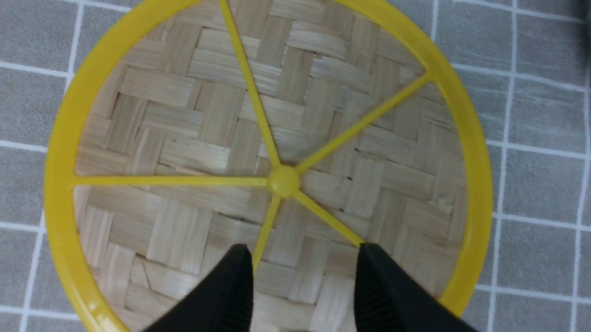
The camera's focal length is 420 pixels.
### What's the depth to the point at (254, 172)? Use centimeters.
Its depth is about 18.3 cm.

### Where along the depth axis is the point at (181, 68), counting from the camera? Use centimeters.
Estimated at 19.4 cm.

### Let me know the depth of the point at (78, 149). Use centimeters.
Maybe 19.1 cm.

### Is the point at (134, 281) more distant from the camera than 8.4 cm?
Yep

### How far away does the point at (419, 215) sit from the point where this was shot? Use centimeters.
Its depth is about 19.9 cm.

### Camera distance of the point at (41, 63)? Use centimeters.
Its depth is about 21.0 cm.

